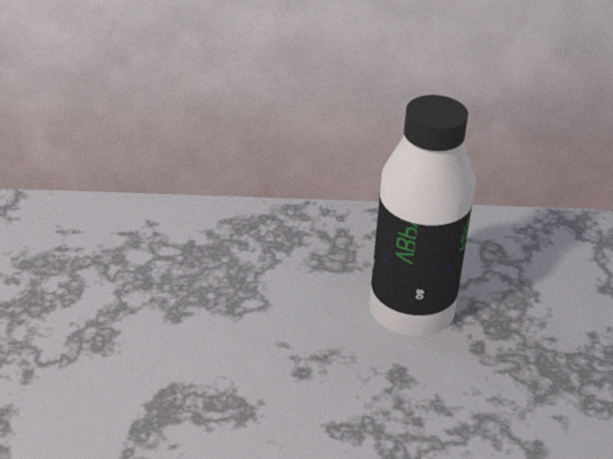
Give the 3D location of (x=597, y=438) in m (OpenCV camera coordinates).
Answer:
(0.142, 0.102, 0.568)

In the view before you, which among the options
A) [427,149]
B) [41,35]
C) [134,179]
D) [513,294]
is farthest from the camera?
[134,179]

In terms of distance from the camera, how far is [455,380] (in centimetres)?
59.5

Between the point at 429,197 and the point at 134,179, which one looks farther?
the point at 134,179

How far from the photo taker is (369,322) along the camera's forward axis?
627 millimetres

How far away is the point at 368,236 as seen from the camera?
0.69m

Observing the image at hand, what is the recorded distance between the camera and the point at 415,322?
614 millimetres

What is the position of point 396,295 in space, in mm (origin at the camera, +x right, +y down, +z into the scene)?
(47, 35, 606)

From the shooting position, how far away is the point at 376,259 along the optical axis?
23.96 inches

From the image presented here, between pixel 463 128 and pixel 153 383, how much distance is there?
0.20 m

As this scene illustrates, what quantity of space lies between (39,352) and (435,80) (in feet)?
1.02

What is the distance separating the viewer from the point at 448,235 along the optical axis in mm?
580

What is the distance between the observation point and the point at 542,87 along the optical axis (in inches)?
29.60

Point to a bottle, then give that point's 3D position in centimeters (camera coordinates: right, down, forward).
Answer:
[423, 220], at (5.8, -0.4, 57.1)

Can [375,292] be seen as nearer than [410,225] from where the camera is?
No

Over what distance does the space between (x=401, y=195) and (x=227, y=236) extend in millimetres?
146

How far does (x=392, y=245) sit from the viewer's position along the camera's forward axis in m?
0.59

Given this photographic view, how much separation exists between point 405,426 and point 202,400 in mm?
101
